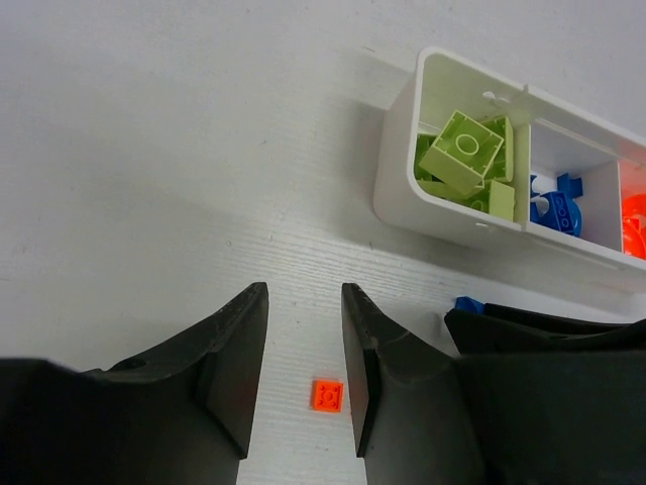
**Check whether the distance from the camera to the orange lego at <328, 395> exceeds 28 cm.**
No

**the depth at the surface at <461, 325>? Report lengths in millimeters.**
Roughly 240 mm

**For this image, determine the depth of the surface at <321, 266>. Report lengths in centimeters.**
Roughly 24.0 cm

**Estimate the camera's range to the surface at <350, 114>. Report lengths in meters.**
Roughly 0.270 m

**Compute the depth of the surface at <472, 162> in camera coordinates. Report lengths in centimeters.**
Roughly 21.0 cm

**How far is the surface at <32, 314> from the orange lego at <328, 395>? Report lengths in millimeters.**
Roughly 155 mm

